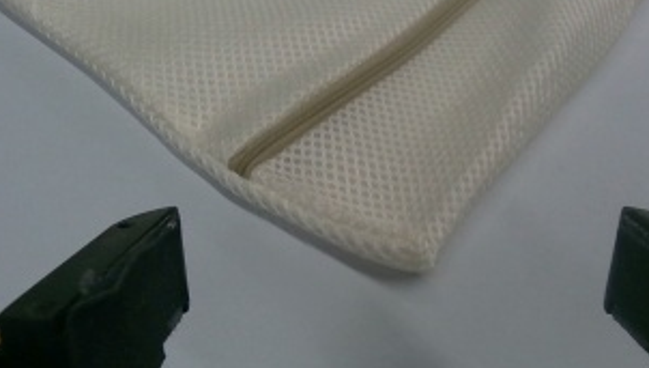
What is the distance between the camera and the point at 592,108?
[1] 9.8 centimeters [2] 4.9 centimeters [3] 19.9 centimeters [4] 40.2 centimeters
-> 3
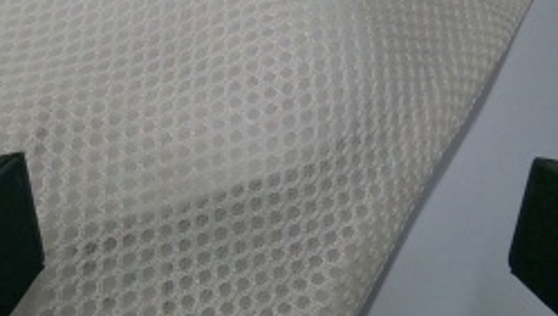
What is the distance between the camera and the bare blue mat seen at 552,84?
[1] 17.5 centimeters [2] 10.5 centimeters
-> 1
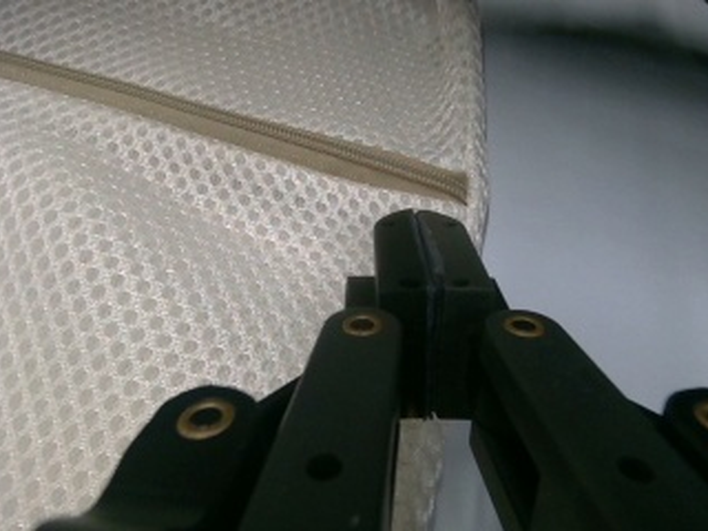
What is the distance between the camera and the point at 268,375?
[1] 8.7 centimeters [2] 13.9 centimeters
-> 1
